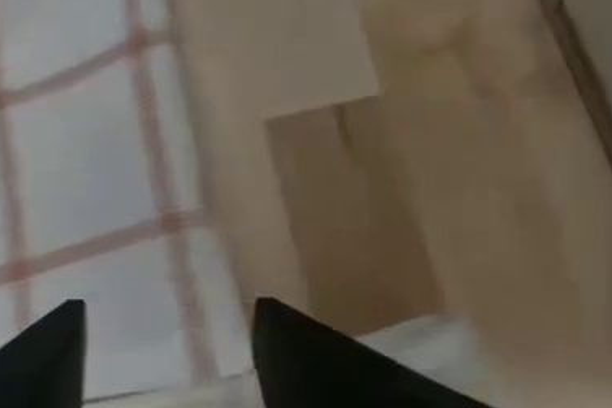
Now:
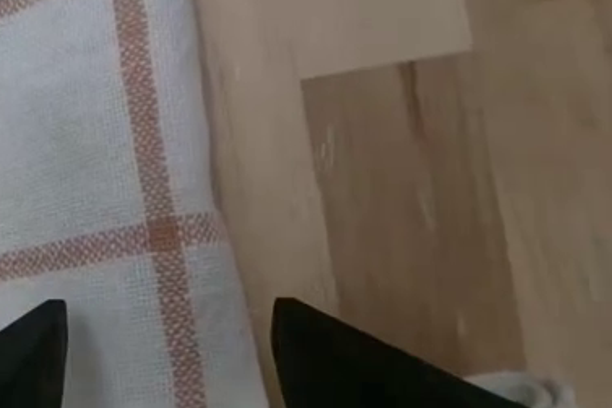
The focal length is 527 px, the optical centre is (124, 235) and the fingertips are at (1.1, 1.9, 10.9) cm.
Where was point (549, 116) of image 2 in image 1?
[441, 136]
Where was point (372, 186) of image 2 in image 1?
[320, 190]
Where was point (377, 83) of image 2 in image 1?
[318, 121]
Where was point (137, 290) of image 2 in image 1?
[154, 261]
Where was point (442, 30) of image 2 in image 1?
[357, 80]
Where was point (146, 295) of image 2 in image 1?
[161, 264]
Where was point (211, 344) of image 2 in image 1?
[208, 298]
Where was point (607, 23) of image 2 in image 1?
[473, 69]
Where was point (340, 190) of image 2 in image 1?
[297, 194]
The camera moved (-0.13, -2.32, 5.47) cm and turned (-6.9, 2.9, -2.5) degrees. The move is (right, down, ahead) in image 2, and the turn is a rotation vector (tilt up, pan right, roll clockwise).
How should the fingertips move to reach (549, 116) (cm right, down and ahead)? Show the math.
Match in image 1: (441, 136)
Lens distortion: small
With the camera's turn undone = (441, 136) rotated by (6.9, -2.9, 2.5) degrees = (419, 86)
Shift in x = 419 − 549 = -130 px
Pixels from centre = 419 − 124 = 295 px
Depth = (focal length × move right − pixels from centre × move ahead) / shift = (527 × (-0.13) − 295 × 5.47) / (-130) = (-68.51 − 1613.65) / (-130) = -1682.16 / (-130) = 12.9 cm
Right of the camera = (x − centre x) × depth / focal length = (549 − 124) × 12.9 / 527 = 10.4 cm
Down from the camera = (y − centre y) × depth / focal length = (116 − 235) × 12.9 / 527 = -2.9 cm
From the fingertips = (right, down, depth) − fingertips = (10.4, -2.9, 12.9) − (1.1, 1.9, 10.9) = (9.3, -4.8, 2.0) cm
Between the fingers? no
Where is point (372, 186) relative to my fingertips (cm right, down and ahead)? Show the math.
Match in image 1: (320, 190)
Lens distortion: small
With the camera's turn undone = (320, 190) rotated by (6.9, -2.9, 2.5) degrees = (296, 135)
Shift in x = 296 − 372 = -76 px
Pixels from centre = 296 − 124 = 172 px
Depth = (focal length × move right − pixels from centre × move ahead) / shift = (527 × (-0.13) − 172 × 5.47) / (-76) = (-68.51 − 940.84) / (-76) = -1009.35 / (-76) = 13.3 cm
Right of the camera = (x − centre x) × depth / focal length = (372 − 124) × 13.3 / 527 = 6.3 cm
Down from the camera = (y − centre y) × depth / focal length = (186 − 235) × 13.3 / 527 = -1.2 cm
From the fingertips = (right, down, depth) − fingertips = (6.3, -1.2, 13.3) − (1.1, 1.9, 10.9) = (5.2, -3.1, 2.4) cm
Between the fingers? no
